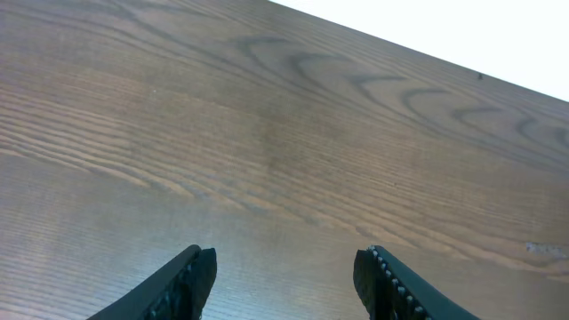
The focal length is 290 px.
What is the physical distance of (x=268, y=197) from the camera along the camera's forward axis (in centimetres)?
42.2

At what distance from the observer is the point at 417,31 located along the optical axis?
494mm

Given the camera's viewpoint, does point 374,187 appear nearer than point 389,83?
Yes

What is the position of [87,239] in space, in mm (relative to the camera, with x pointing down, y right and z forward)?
(101, -255, 366)

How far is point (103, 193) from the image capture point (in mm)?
381

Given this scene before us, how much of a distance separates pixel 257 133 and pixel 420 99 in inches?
11.85

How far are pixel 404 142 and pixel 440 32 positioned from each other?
19.6 centimetres

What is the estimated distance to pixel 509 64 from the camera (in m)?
0.518

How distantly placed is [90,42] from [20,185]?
0.220 metres

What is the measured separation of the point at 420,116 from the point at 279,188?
0.925 ft

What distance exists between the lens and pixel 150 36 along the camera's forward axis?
0.442 metres

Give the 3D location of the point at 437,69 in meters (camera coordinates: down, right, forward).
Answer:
(-0.169, 0.282, 0.535)

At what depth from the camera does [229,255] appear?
395 mm

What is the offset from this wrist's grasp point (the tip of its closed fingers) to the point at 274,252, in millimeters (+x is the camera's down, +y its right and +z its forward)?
(95, -17, 312)

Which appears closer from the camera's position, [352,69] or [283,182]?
[283,182]

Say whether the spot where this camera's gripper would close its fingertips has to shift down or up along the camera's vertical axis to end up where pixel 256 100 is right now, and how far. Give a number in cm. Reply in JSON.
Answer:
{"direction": "up", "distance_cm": 12.8}

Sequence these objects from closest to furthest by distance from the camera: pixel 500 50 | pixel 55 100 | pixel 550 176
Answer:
pixel 55 100 < pixel 500 50 < pixel 550 176

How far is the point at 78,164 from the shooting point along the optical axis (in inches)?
15.08

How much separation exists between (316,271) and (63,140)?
0.392m

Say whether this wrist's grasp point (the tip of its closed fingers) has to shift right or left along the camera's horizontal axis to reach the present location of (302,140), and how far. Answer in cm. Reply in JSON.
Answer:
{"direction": "right", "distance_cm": 2.6}

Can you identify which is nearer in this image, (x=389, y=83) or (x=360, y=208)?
(x=360, y=208)

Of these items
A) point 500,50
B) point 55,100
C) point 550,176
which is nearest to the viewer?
point 55,100

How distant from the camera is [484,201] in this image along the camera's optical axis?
1.614 ft

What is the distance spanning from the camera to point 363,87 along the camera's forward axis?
0.495m

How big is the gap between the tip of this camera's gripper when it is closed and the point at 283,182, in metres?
0.336

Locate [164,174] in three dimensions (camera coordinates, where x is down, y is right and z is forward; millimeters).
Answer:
(20, -171, 401)

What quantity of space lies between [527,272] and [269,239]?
0.439m
